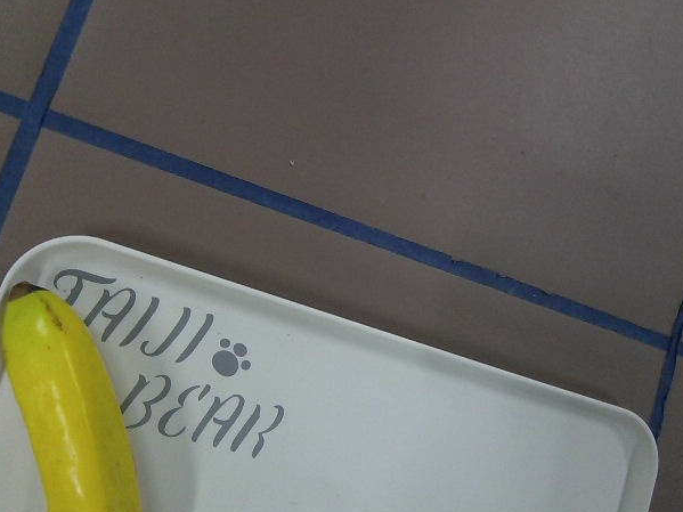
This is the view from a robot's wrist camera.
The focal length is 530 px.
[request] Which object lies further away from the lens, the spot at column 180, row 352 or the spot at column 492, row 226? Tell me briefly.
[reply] The spot at column 492, row 226 is deeper.
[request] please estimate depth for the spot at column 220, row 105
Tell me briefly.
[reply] 11.2 inches from the camera.
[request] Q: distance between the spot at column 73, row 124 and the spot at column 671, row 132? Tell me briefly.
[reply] It comes to 14.4 inches.
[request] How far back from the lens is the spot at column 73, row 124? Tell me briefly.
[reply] Roughly 10.5 inches from the viewpoint.
